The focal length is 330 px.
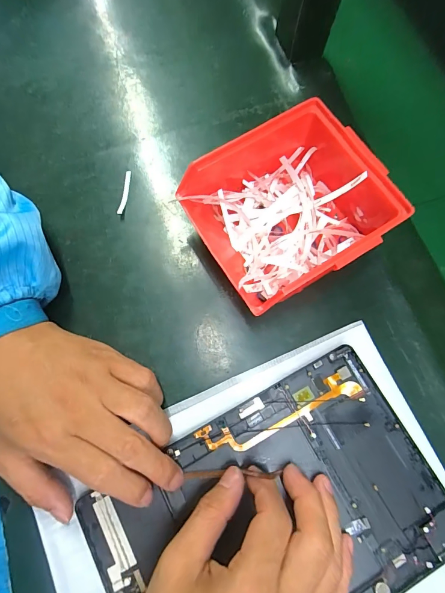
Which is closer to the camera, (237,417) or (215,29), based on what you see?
(237,417)

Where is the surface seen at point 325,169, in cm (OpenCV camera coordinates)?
(9.3, -11.5, 30.4)

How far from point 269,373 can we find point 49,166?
0.919 feet

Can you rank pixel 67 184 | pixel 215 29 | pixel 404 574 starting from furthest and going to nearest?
pixel 215 29 → pixel 67 184 → pixel 404 574

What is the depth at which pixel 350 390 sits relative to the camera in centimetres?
26.0

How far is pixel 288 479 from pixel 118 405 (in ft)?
0.408

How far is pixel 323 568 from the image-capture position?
0.187m

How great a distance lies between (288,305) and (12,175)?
0.924 feet

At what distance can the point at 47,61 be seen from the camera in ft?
1.178

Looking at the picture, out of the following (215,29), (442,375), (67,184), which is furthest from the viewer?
(215,29)

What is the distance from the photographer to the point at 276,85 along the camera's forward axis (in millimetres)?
345

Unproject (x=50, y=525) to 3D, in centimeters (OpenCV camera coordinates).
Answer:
(-12.0, 16.0, 23.4)

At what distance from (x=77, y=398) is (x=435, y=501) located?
0.258m

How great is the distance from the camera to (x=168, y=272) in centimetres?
29.1

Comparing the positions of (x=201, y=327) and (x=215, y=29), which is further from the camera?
(x=215, y=29)

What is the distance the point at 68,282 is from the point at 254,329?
0.537 feet

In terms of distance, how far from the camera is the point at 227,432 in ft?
0.829

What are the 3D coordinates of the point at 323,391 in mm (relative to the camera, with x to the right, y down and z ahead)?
(78, 74, 260)

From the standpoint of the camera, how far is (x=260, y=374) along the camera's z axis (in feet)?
0.866

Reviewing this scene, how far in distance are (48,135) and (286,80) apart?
0.248 m

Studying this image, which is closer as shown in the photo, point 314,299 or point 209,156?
point 209,156

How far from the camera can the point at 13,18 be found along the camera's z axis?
375 millimetres

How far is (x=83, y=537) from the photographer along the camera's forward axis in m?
0.237
